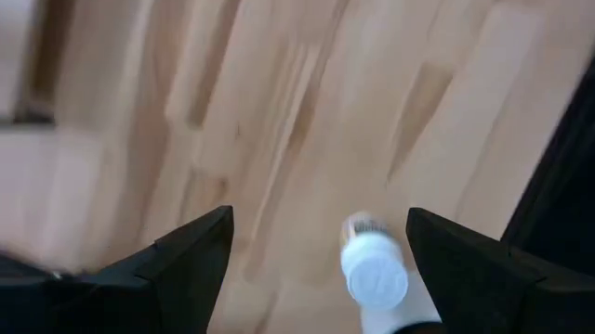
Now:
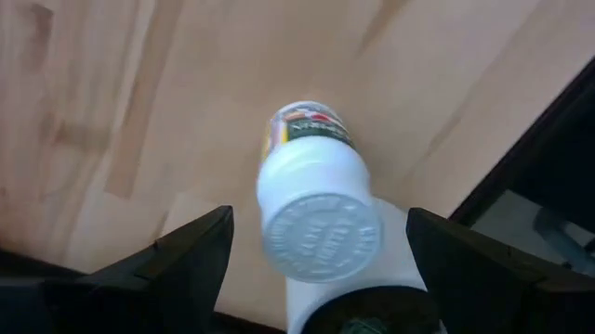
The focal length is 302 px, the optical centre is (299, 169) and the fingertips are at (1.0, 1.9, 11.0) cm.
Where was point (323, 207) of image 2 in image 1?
[376, 265]
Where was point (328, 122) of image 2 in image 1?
[376, 223]
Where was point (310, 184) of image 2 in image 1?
[368, 254]
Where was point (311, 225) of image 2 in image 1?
[372, 277]
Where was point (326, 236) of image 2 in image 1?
[381, 284]
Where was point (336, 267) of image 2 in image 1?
[386, 300]
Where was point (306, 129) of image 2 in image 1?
[365, 227]
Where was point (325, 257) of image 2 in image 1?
[380, 293]
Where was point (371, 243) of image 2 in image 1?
[402, 286]
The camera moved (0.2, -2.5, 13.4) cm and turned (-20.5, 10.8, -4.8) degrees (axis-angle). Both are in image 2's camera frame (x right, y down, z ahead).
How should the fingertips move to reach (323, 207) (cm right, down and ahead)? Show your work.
In image 1: (376, 265)
Lens distortion: small
With the camera's turn undone = (376, 265) rotated by (20.5, -10.8, 4.8) degrees = (312, 156)
Shift in y = 156 - 207 = -51 px
Pixels from centre = 156 - 169 = -13 px
Depth = (focal length · move down - pixels from centre · move ahead) / shift = (302 · (-2.5) - (-13) · 13.4) / (-51) = (-755 - (-174.2)) / (-51) = -580.8 / (-51) = 11.4 cm
Right of the camera = (x - centre x) · depth / focal length = (323 - 299) · 11.4 / 302 = 0.9 cm
Down from the camera = (y - centre y) · depth / focal length = (207 - 169) · 11.4 / 302 = 1.4 cm
Offset = (right, down, depth) - fingertips = (0.9, 1.4, 11.4) - (1.0, 1.9, 11.0) = (-0.1, -0.5, 0.4) cm
Would closing now pinch that exact spot? maybe
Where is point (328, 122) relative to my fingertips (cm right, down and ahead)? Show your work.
In image 1: (376, 223)
Lens distortion: small
With the camera's turn undone = (376, 223) rotated by (20.5, -10.8, 4.8) degrees = (317, 117)
Shift in x = 317 - 328 = -11 px
Pixels from centre = 317 - 299 = 18 px
Depth = (focal length · move right - pixels from centre · move ahead) / shift = (302 · 0.2 - 18 · 13.4) / (-11) = (60.4 - 241.2) / (-11) = -180.8 / (-11) = 16.4 cm
Right of the camera = (x - centre x) · depth / focal length = (328 - 299) · 16.4 / 302 = 1.6 cm
Down from the camera = (y - centre y) · depth / focal length = (122 - 169) · 16.4 / 302 = -2.6 cm
Offset = (right, down, depth) - fingertips = (1.6, -2.6, 16.4) - (1.0, 1.9, 11.0) = (0.6, -4.5, 5.4) cm
Would closing now pinch that exact spot? no
